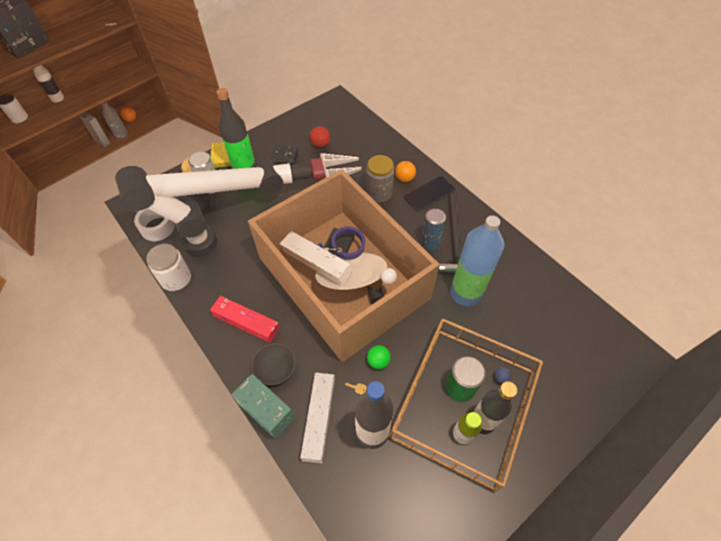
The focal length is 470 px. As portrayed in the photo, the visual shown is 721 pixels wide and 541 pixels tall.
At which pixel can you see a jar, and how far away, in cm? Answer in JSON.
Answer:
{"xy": [168, 267], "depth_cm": 121.5}

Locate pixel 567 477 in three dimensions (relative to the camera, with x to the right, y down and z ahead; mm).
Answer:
(450, 450, 1028)

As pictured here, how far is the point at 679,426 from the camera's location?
66.3 cm

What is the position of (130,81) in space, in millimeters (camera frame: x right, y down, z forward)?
(-1160, -951, 2381)

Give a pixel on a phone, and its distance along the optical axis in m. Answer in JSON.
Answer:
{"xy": [429, 193], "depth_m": 1.480}

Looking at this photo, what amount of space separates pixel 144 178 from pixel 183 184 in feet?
0.310

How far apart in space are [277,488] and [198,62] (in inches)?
73.24

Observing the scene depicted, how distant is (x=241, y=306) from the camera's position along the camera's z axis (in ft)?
4.050

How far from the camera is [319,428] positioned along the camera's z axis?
1065 millimetres

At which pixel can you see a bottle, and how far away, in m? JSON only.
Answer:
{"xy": [373, 417], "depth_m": 0.901}

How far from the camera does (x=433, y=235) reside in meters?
1.304

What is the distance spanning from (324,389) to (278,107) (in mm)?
2040

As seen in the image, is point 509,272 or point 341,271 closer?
point 341,271

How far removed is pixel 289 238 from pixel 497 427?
703 mm

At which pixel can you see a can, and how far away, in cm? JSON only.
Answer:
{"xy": [433, 229], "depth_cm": 128.1}

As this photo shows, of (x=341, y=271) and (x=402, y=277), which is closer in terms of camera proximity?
(x=341, y=271)

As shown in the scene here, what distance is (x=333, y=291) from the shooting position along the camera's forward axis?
1295 millimetres

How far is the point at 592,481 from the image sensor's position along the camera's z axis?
0.801 m

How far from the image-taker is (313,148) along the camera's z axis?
1.600m

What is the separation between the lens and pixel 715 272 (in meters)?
2.106

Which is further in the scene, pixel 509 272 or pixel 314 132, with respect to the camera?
pixel 314 132
